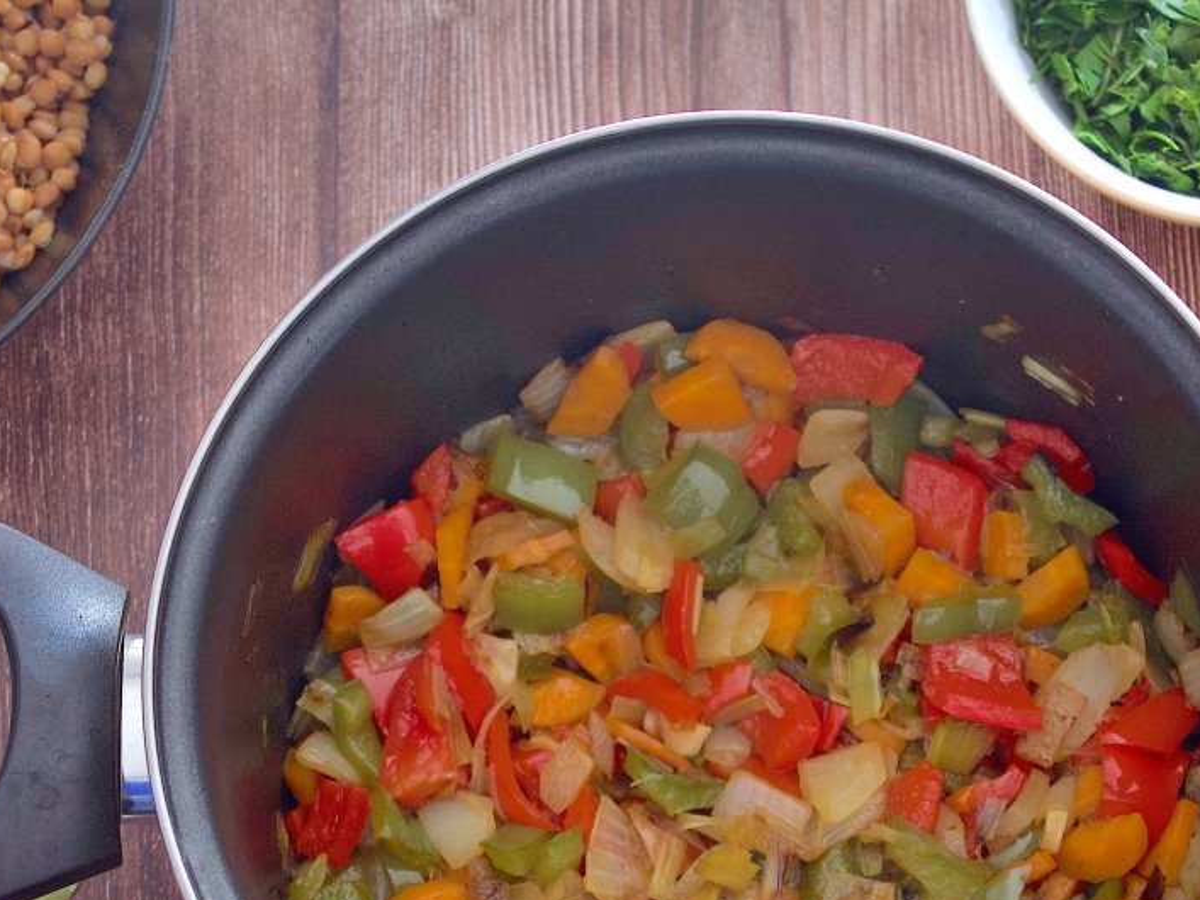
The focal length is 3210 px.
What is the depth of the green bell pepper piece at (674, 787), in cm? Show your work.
Edges: (625, 759), (721, 793)
Actual size ~ 2.4 cm
Size in the image = sqrt((721 - 625)**2 + (793 - 759)**2) = 102 px
Depth = focal length * actual size / size in the image = 3210 * 2.4 / 102 = 75.5 cm
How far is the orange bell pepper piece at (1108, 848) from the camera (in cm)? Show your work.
Edges: (1057, 860), (1148, 838)
Actual size ~ 2.2 cm
Size in the image = sqrt((1148 - 1057)**2 + (860 - 838)**2) = 94 px
Depth = focal length * actual size / size in the image = 3210 * 2.2 / 94 = 75.1 cm
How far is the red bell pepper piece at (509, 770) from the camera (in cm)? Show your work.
Edges: (494, 714), (551, 829)
Actual size ~ 3.0 cm
Size in the image = sqrt((551 - 494)**2 + (829 - 714)**2) = 128 px
Depth = focal length * actual size / size in the image = 3210 * 3.0 / 128 = 75.2 cm
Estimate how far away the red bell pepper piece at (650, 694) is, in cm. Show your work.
Edges: (616, 679), (701, 720)
Actual size ~ 2.2 cm
Size in the image = sqrt((701 - 616)**2 + (720 - 679)**2) = 94 px
Depth = focal length * actual size / size in the image = 3210 * 2.2 / 94 = 75.1 cm
